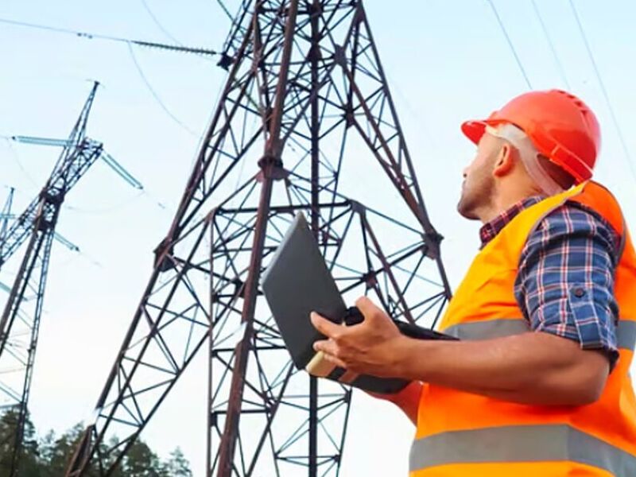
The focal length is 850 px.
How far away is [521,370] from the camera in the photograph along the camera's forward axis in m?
1.31

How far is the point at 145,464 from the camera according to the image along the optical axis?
109ft

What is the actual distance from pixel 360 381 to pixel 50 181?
80.7 feet

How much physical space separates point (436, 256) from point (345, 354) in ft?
29.8

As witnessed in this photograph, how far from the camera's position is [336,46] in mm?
11281

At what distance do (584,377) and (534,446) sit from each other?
0.46 feet

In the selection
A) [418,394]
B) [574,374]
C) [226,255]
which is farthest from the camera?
[226,255]

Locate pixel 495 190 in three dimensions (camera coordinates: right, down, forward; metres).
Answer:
(0.37, -0.10, 1.77)

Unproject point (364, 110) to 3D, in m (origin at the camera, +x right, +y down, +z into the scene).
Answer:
(0.60, -1.65, 10.98)

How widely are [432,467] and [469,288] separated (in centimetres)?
33

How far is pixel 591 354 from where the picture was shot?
1.30 metres

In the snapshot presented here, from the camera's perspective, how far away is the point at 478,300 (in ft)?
4.99

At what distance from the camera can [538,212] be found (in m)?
1.48

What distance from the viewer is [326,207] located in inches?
409

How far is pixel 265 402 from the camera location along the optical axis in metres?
8.61

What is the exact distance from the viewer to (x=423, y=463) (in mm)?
1481

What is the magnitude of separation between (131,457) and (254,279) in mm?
26547

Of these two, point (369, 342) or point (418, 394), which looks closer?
point (369, 342)

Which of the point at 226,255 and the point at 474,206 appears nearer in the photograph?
the point at 474,206

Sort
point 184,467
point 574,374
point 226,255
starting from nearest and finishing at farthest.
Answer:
point 574,374
point 226,255
point 184,467

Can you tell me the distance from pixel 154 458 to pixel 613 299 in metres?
35.9

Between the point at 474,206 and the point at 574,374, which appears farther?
the point at 474,206

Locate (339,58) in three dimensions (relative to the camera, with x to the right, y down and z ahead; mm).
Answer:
(287, -2365, 11211)
